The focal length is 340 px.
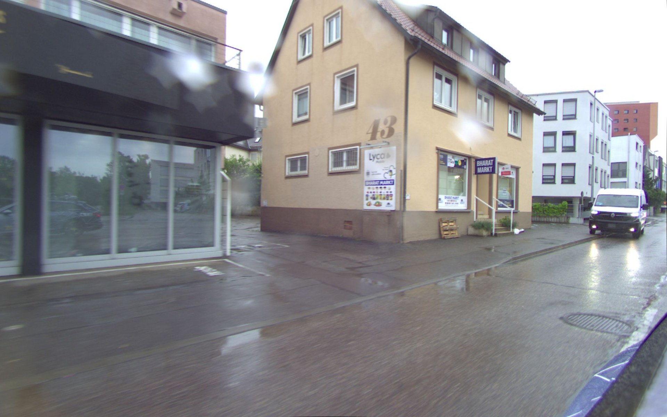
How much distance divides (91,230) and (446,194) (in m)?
12.3

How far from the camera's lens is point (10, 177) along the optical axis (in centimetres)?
642

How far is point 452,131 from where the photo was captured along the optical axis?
1429cm

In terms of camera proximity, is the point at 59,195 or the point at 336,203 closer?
the point at 59,195

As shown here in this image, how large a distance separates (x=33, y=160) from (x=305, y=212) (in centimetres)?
1080

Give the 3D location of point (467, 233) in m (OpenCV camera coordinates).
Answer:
(6.11, 1.24, 15.17)

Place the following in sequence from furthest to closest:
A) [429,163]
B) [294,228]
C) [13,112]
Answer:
[294,228] > [429,163] > [13,112]

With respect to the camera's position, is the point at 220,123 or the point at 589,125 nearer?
the point at 220,123

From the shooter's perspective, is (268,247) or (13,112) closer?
(13,112)

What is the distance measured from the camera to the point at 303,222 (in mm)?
16304

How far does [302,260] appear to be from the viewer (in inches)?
352

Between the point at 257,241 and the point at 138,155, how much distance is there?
546 cm

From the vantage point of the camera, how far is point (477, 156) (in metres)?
15.6

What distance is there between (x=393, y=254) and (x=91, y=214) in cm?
749

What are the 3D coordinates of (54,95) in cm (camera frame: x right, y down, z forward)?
(-452, -172, 567)

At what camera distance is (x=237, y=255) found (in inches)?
362

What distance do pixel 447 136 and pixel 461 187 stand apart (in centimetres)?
284

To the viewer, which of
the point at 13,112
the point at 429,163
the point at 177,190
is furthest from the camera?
the point at 429,163

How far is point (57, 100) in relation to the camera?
18.8 feet

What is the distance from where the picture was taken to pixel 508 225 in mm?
16495

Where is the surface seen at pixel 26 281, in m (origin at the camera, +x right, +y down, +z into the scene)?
(-5.27, 1.30, 6.01)

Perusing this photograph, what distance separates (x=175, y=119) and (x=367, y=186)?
781 centimetres

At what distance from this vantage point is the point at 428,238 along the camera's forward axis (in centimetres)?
1317
